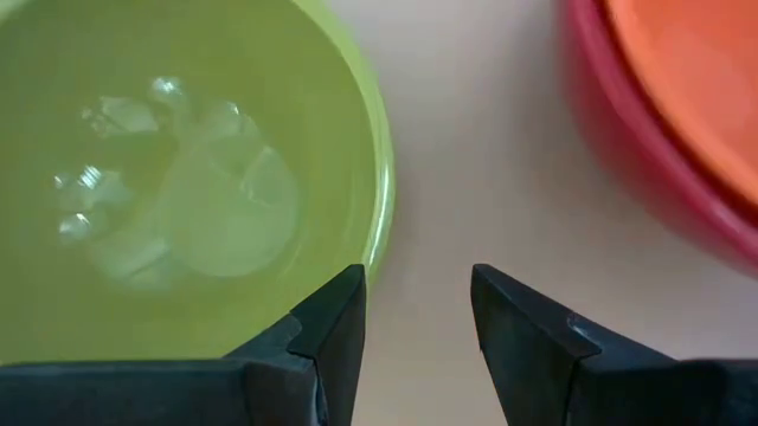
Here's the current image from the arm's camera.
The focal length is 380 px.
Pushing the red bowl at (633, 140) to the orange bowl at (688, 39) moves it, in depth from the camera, farther
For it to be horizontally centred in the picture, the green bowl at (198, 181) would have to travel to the right.
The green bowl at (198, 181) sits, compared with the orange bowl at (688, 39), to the left in the photo.
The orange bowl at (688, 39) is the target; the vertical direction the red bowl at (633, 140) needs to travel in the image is up.
